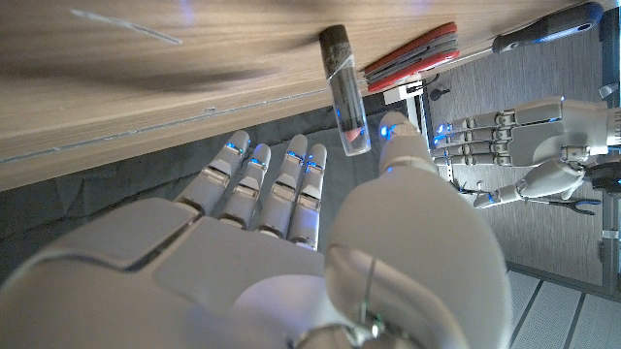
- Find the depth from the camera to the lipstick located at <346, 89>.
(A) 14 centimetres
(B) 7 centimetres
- (A) 14 centimetres
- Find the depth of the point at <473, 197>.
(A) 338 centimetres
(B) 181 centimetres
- (B) 181 centimetres
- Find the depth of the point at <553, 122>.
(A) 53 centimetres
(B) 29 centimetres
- (B) 29 centimetres
